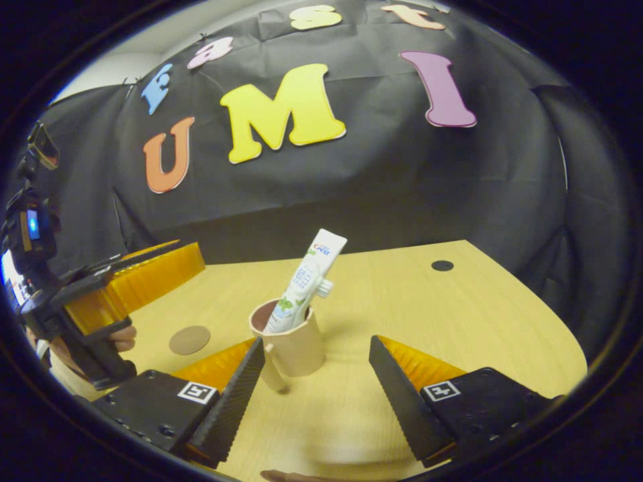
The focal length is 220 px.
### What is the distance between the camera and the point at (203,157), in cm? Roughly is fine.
58 centimetres

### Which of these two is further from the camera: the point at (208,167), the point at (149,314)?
the point at (208,167)

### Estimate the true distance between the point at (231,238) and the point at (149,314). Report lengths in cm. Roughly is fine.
38 centimetres

